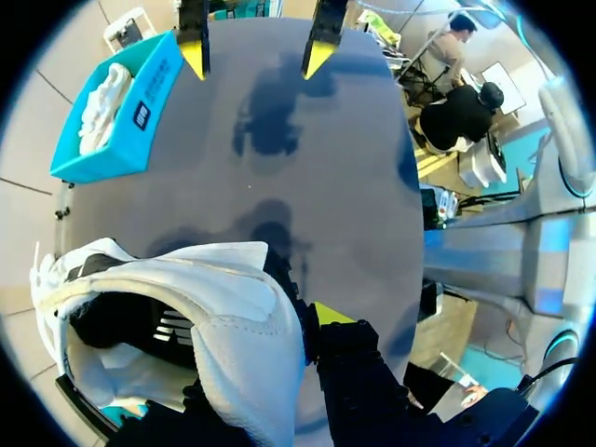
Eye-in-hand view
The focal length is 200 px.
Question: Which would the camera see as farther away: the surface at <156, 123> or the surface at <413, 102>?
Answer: The surface at <413, 102>

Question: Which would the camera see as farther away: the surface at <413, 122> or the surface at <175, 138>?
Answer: The surface at <413, 122>

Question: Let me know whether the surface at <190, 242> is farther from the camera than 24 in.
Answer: No

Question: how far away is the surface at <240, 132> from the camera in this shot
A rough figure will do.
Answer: 14 in

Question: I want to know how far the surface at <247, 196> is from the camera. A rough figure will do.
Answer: 14 in

